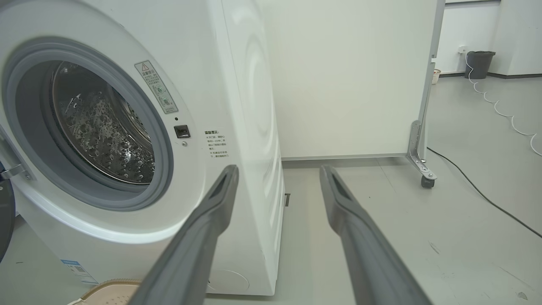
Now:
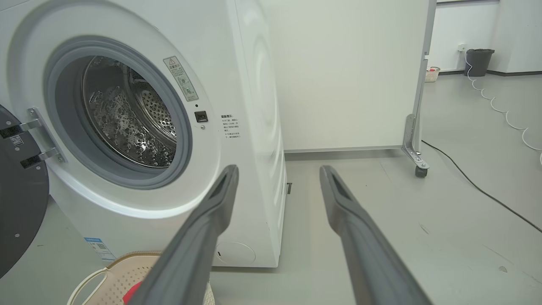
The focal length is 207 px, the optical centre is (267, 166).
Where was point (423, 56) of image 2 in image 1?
[430, 59]
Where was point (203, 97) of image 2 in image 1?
[183, 109]
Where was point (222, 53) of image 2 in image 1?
[205, 57]
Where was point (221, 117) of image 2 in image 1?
[205, 133]
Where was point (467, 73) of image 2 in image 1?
[468, 76]
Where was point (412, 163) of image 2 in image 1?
[417, 172]
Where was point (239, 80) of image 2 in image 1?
[225, 89]
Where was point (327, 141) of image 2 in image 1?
[327, 148]
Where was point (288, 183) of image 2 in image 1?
[287, 193]
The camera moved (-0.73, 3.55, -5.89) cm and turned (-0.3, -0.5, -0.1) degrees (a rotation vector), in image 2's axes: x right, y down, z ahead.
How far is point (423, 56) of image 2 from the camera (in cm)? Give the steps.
Same point in image 1: (430, 59)
Lens distortion: too large to triangulate
Estimated depth ≈ 76.0 cm
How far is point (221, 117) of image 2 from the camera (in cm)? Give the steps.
Same point in image 1: (205, 133)
Lens distortion: small
Without the rotation = (205, 133) rotated by (0.3, 0.5, 0.1) degrees = (207, 132)
Parallax in y = 132 - 117 = 15 px
Pixels from centre = 132 - 166 = -34 px
Depth = (focal length · move down - pixels from centre · move ahead) / parallax = (207 · 3.55 - (-34) · (-5.89)) / 15 = (734.85 - 200.26) / 15 = 534.59 / 15 = 35.6 cm
